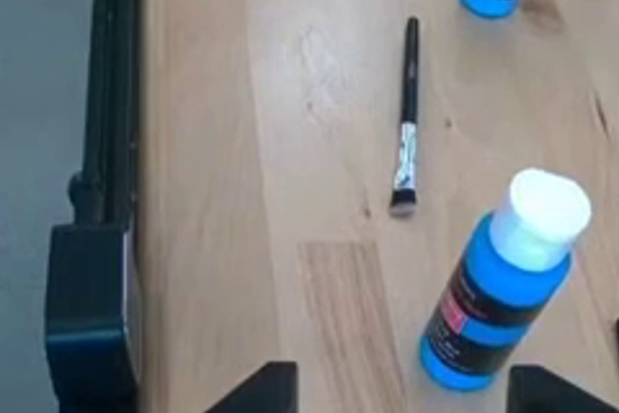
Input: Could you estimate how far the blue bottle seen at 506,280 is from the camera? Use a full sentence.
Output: Along the camera's viewing axis, the blue bottle seen at 506,280 is 0.275 meters out.
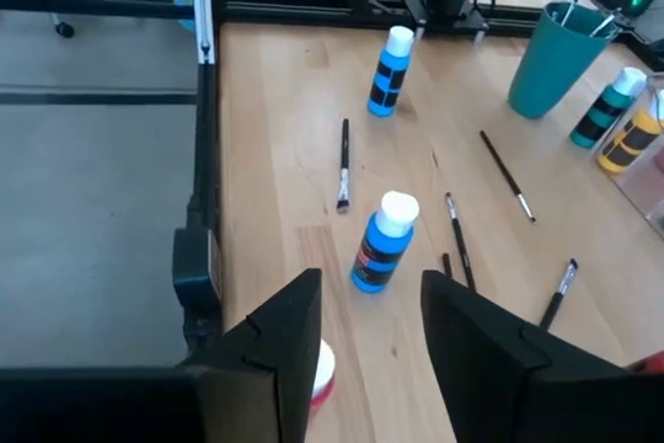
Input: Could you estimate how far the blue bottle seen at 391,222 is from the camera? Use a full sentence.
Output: Along the camera's viewing axis, the blue bottle seen at 391,222 is 0.273 meters out.
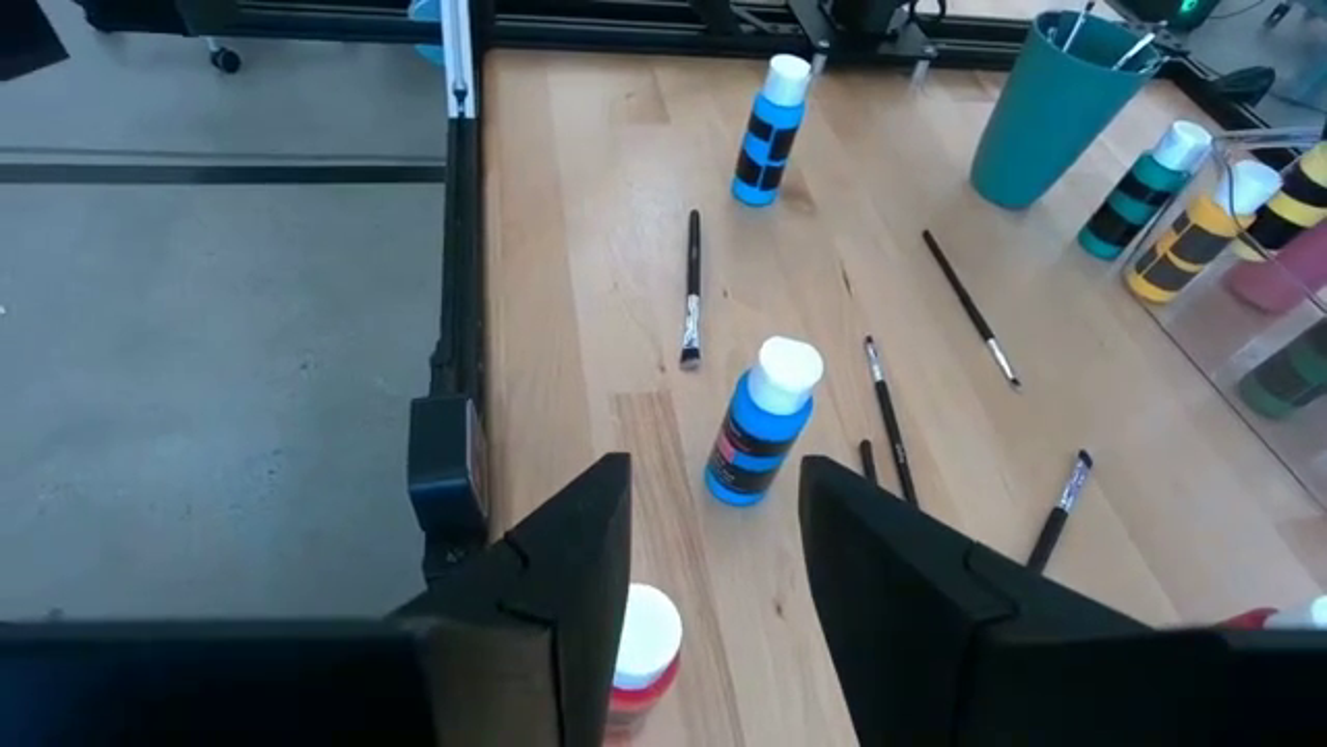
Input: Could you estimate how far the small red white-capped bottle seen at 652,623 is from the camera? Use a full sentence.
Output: Along the camera's viewing axis, the small red white-capped bottle seen at 652,623 is 0.201 meters out.
